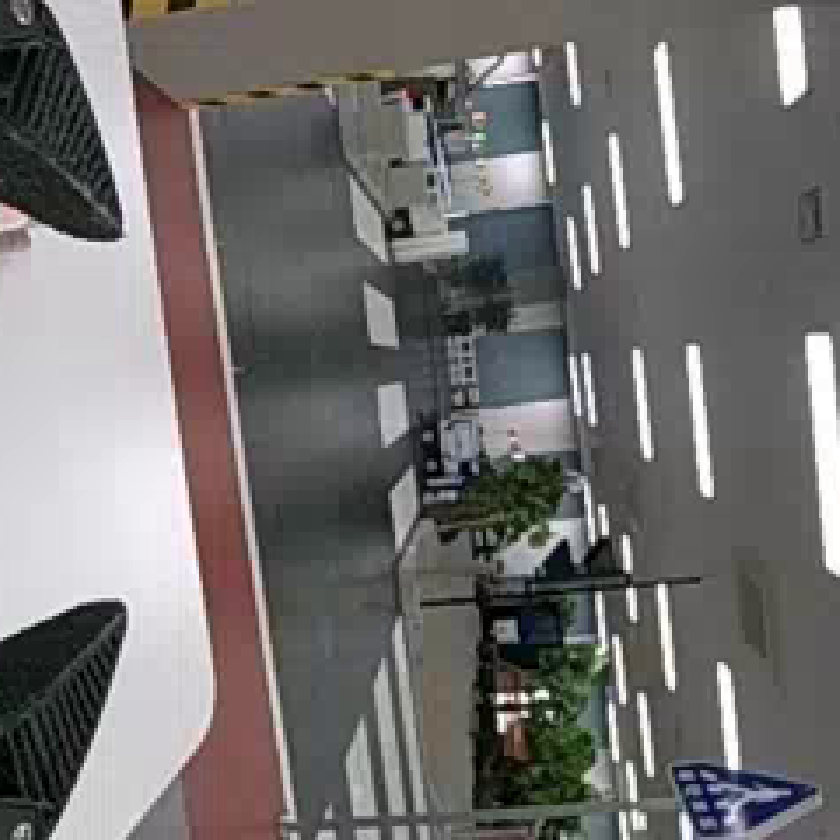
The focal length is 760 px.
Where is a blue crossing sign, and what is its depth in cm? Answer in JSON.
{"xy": [740, 803], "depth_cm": 266.6}
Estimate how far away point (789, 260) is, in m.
4.089
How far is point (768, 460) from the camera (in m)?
4.770
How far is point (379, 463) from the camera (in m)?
6.275
